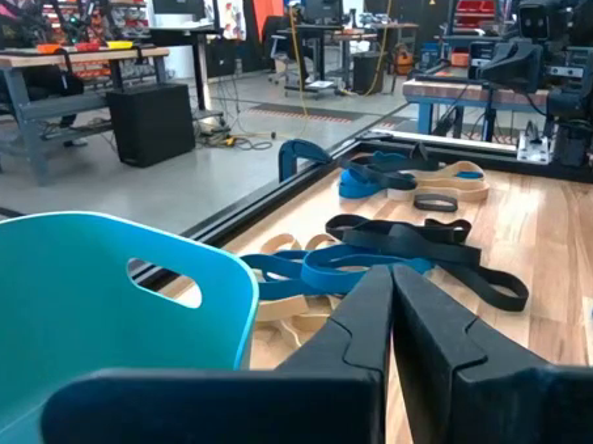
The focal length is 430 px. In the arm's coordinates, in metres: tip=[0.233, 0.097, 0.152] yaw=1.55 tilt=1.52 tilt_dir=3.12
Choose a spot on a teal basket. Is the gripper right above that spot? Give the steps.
Teal basket: at (45, 314)
Spot straight below the gripper: below the picture
Gap right in the picture ≈ -0.207 m
Gap up in the picture ≈ 0.125 m
Picture right, in the arm's axes = (cos(yaw), sin(yaw)) = (cos(1.55), sin(1.55)) = (0.021, 1.000)
Picture up, in the arm's axes = (-sin(yaw), cos(yaw)) = (-1.000, 0.021)
Move = gap right × picture right + gap up × picture up = -0.207 × (0.021, 1.000) + 0.125 × (-1.000, 0.021) = (-0.129, -0.204) m
Goal = tip + move = (0.233, 0.097) + (-0.129, -0.204) = (0.104, -0.107) m
Length of the move = √((-0.129)² + (-0.204)²) = 0.241 m
Lined up (within 0.02 m)? 0.241 ≥ 0.02, so no
